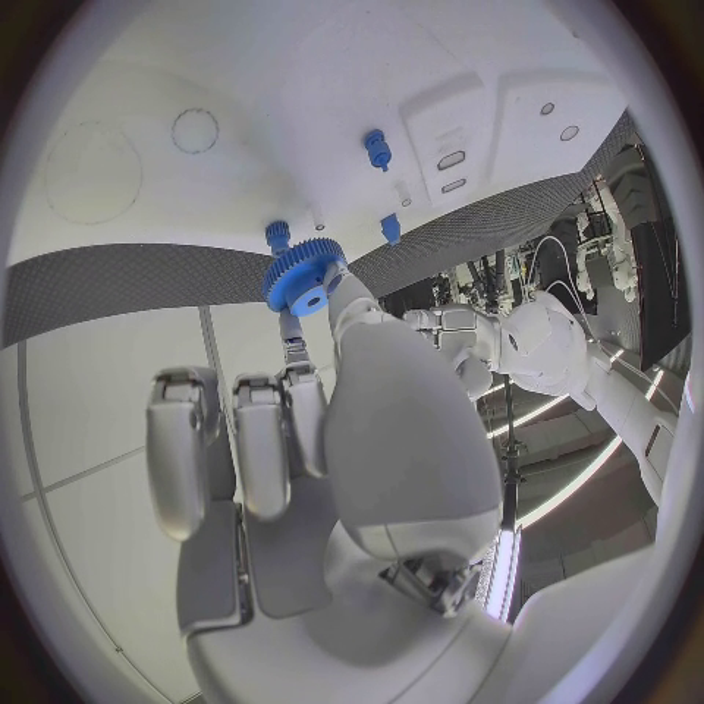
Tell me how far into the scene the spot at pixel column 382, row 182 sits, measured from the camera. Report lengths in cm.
14.0 centimeters.
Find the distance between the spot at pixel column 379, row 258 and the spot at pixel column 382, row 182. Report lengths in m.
0.179 meters.
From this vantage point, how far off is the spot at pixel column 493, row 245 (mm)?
388 millimeters.
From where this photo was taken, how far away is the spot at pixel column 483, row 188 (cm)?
15.7 centimeters.
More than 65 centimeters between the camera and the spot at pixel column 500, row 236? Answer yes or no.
No.
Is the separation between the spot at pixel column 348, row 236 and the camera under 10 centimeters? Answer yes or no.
No.
